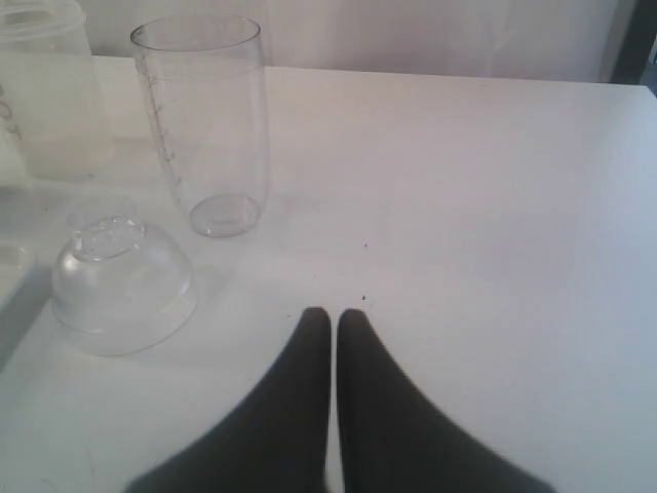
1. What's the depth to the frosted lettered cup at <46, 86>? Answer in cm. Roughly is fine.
44
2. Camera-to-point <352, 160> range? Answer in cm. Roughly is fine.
51
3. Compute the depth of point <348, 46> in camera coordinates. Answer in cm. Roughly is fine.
71
